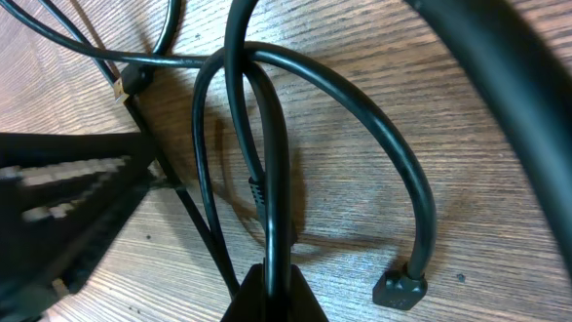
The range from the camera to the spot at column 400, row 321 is 13.5 cm.
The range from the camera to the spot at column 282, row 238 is 7.6 cm.
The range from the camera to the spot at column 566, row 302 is 10.1 cm.
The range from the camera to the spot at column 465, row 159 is 10.4 cm.
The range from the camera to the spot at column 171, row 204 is 20.4 cm.
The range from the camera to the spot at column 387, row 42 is 10.7 cm.
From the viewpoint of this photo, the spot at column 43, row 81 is 25.8 cm away.
